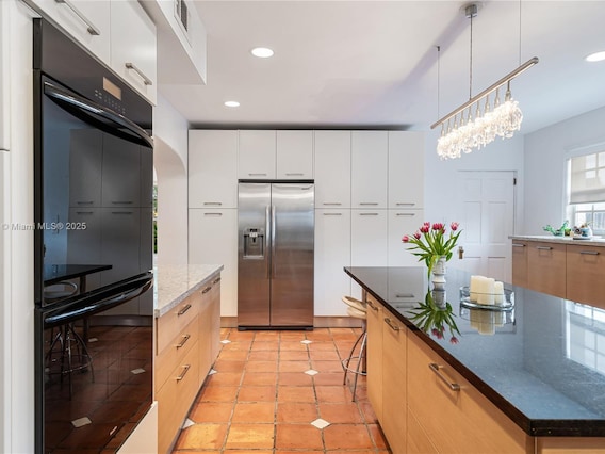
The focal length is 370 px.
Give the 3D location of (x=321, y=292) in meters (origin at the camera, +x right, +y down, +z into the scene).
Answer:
(0.23, 0.81, 4.53)

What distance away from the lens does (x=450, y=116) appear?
2.64 meters

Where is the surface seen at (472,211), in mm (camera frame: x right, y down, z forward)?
(2494, -228, 5472)

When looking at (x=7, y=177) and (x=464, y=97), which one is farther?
(x=464, y=97)

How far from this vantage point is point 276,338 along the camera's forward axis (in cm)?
414

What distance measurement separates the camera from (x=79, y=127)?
93 cm

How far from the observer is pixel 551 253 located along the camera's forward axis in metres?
3.96

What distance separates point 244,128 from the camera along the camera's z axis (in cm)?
475

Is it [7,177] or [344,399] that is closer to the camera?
[7,177]

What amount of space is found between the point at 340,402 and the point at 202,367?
1.01m

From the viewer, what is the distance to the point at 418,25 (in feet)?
7.51

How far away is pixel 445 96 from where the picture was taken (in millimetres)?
3671

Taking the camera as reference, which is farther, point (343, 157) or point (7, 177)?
point (343, 157)

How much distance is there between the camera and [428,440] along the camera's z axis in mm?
1326

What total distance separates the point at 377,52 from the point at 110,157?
219 centimetres

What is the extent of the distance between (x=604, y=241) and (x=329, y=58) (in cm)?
292

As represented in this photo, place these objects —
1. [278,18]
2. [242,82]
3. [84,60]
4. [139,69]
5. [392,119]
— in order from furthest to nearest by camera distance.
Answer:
[392,119]
[242,82]
[278,18]
[139,69]
[84,60]

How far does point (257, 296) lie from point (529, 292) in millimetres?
3026

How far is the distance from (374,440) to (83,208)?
2.03m

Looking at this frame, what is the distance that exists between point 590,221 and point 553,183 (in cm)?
68

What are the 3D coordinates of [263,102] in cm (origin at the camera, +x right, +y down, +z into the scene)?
(-41, -129, 379)

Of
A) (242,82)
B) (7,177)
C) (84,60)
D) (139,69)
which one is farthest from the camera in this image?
(242,82)

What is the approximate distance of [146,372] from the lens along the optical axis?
1.42 m
